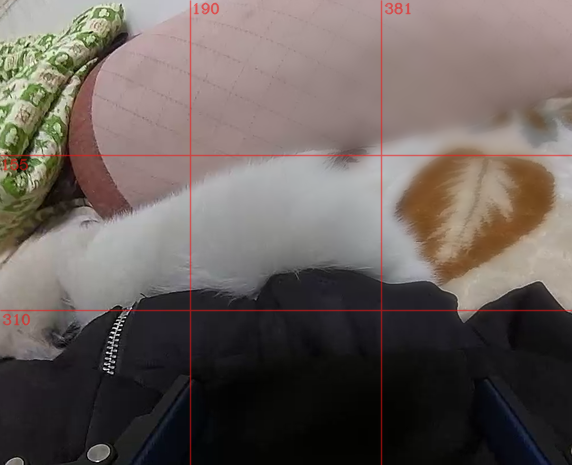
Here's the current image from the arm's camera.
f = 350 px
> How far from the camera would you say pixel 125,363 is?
0.130 m
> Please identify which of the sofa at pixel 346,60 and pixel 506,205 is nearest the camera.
pixel 506,205
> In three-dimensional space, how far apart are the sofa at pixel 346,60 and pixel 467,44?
0.128 m
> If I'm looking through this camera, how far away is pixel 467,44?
0.285 m
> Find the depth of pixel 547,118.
0.270 m
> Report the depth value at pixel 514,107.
0.303 m
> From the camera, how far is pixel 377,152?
0.318 m
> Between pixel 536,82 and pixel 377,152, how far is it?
0.205 m
